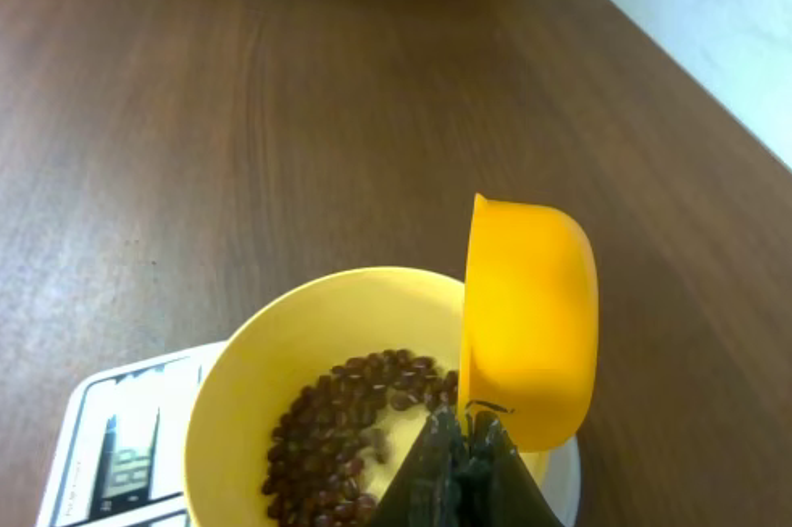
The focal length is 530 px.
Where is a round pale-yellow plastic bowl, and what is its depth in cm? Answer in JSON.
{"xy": [362, 311], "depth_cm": 22.3}
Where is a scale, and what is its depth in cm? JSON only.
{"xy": [113, 490], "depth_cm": 21.5}
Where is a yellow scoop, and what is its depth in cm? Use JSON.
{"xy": [529, 297], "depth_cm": 10.4}
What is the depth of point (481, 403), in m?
0.102
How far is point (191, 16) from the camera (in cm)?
56.5
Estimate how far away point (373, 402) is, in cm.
21.8
